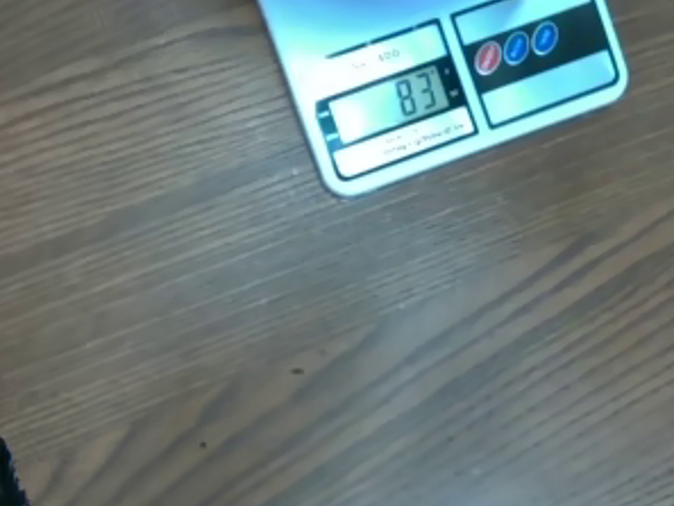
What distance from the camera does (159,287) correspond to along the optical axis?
34.3cm

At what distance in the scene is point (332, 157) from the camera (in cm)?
33.1

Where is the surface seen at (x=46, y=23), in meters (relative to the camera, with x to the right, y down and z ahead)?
(-0.136, -0.108, 0.347)

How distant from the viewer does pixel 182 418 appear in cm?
34.0

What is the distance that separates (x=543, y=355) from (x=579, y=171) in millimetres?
90

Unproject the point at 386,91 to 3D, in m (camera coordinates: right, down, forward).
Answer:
(0.023, -0.073, 0.331)

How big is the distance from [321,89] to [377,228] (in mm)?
69

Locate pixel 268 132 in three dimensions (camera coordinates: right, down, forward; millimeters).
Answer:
(-32, -57, 347)

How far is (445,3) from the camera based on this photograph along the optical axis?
1.080 feet

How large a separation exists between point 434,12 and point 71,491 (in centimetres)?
26.9

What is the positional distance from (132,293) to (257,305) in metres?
0.06

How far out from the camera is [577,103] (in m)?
0.34

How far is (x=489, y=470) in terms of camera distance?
342mm

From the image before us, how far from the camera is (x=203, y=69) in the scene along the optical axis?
0.35 meters

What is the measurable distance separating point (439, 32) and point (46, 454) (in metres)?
0.26

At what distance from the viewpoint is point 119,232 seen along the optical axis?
1.128 ft

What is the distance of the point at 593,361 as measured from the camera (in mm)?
345

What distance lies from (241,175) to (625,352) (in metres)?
0.20
